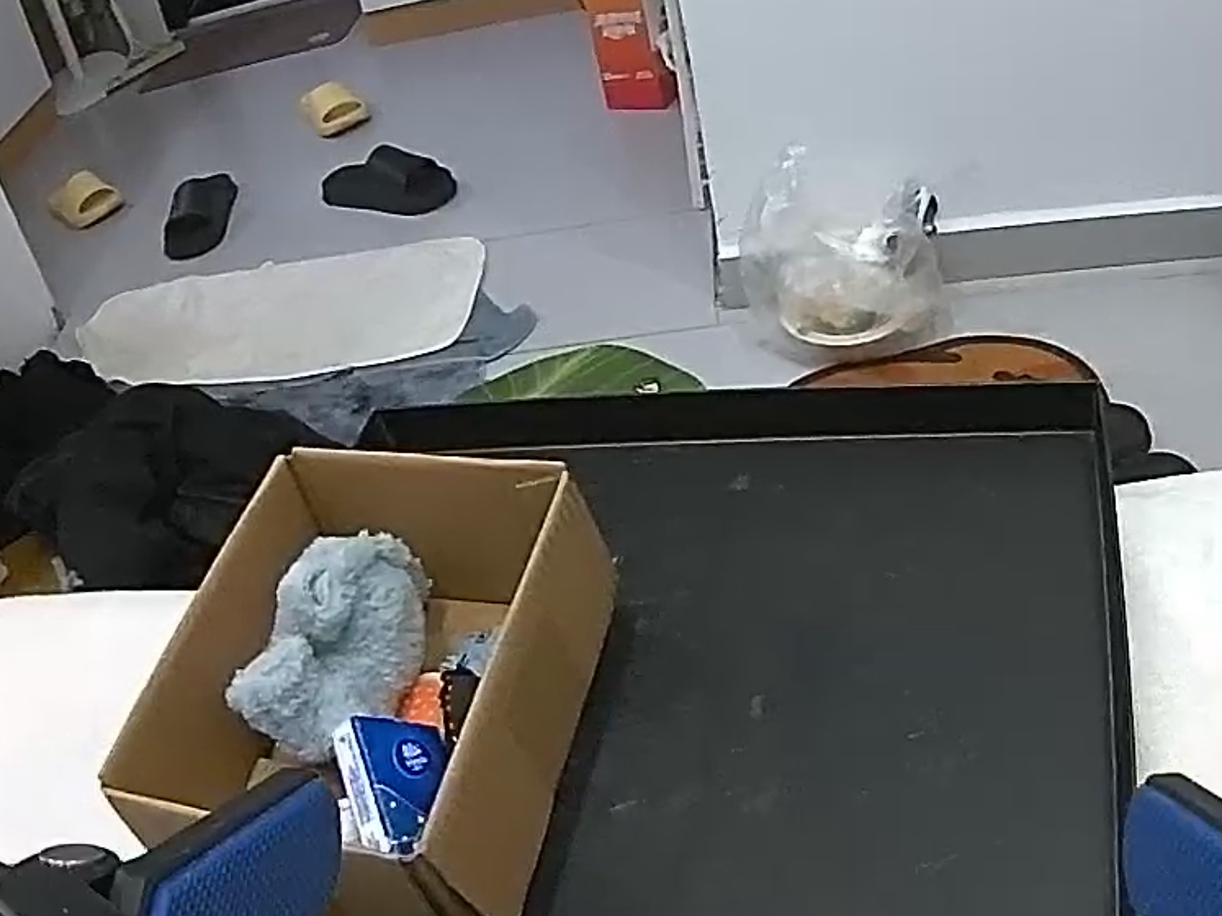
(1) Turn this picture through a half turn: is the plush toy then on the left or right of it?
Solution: right
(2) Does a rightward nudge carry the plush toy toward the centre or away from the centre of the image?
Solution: toward the centre
